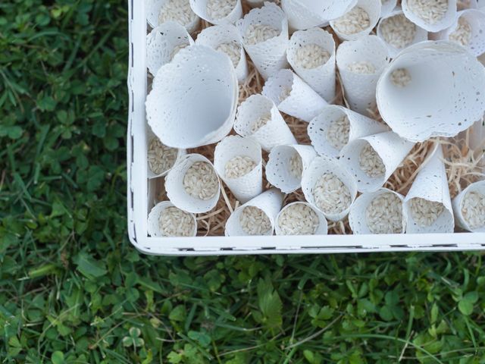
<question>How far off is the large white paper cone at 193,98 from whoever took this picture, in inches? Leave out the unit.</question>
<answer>32.2</answer>
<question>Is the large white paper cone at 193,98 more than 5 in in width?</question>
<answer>No.</answer>
